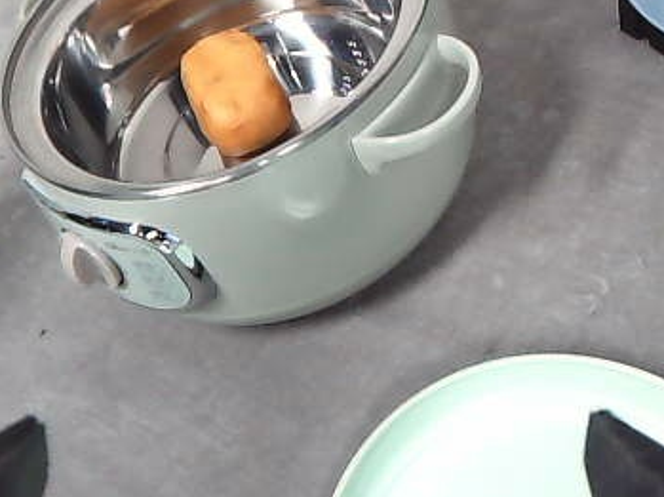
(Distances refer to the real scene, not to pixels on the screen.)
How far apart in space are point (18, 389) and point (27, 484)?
42.9 centimetres

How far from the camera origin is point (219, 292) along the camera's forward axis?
0.432 m

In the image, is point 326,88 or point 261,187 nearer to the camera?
point 261,187

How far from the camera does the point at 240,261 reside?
0.412 metres

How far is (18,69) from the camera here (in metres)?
0.470

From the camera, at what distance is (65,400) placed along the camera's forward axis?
1.638 ft

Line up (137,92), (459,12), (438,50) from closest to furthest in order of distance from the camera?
(438,50) → (137,92) → (459,12)

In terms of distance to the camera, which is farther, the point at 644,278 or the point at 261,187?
the point at 644,278

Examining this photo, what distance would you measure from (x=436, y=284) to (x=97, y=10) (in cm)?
25.4

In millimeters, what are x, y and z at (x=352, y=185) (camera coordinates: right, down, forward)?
(10, -29, 398)

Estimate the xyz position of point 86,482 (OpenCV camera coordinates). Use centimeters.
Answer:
(-13.2, 12.6, 46.5)

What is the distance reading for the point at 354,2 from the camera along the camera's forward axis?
0.491 m

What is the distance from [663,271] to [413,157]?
0.144 m

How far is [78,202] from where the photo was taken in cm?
40.8

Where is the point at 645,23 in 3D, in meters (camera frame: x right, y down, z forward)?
(0.186, -0.133, 0.514)

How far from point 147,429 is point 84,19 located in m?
0.238

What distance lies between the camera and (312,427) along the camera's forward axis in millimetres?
444

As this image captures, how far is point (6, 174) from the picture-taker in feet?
2.072

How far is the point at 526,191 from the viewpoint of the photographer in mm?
489

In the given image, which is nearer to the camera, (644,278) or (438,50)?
(438,50)

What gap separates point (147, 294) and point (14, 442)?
13.09 inches

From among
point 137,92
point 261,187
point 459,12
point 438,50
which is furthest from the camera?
point 459,12

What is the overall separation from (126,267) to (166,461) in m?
0.109
